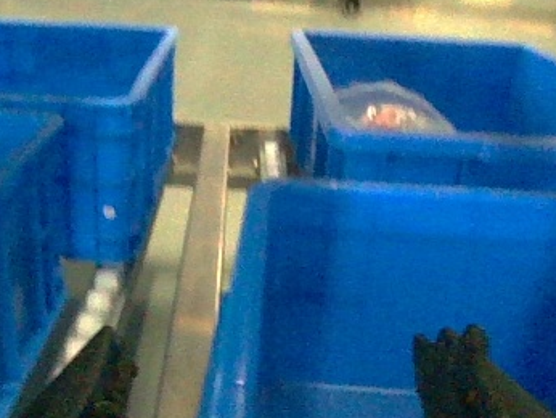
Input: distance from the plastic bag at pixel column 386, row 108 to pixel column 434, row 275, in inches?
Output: approx. 13.2 in
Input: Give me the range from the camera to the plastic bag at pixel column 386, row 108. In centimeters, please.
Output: approx. 73.8 cm
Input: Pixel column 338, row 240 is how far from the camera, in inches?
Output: approx. 16.9 in
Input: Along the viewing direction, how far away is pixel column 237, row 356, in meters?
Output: approx. 0.256 m
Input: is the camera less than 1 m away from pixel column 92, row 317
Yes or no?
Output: yes
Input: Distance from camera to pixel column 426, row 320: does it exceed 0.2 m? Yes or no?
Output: yes
